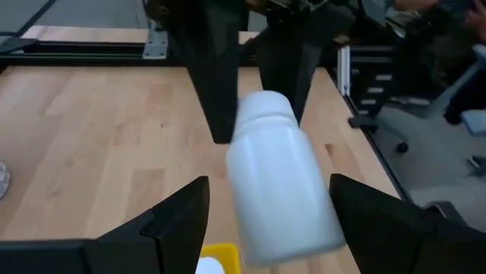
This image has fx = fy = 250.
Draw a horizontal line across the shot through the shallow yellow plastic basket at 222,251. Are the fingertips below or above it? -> In the shot, the fingertips are above the shallow yellow plastic basket at 222,251.
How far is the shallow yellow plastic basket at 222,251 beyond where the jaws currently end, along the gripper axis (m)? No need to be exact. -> Still 0.11 meters.
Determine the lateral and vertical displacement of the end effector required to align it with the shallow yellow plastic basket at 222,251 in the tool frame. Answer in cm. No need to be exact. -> Shift 4 centimeters left and 15 centimeters down.
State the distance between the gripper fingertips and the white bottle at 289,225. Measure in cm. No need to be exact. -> 3 centimeters, roughly.
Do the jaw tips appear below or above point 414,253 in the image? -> The jaw tips appear above point 414,253 in the image.
